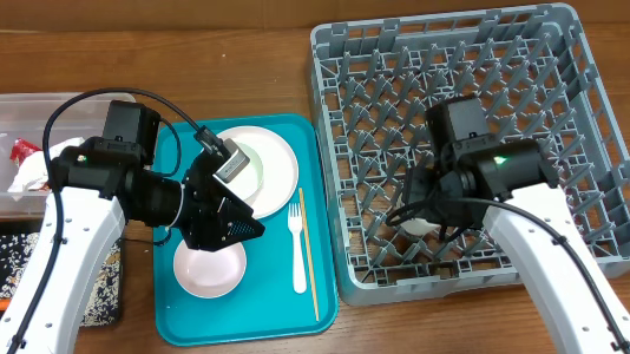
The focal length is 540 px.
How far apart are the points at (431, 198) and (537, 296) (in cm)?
22.1
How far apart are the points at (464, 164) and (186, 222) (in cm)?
31.5
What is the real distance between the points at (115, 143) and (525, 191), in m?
0.418
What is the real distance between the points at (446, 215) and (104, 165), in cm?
40.6
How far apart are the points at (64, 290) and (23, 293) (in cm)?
3.3
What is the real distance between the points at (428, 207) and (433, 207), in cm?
1.5
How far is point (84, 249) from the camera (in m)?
0.471
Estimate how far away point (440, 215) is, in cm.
67.9
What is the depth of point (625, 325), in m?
0.424
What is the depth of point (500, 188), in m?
0.496
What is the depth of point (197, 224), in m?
0.622
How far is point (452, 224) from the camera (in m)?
0.694
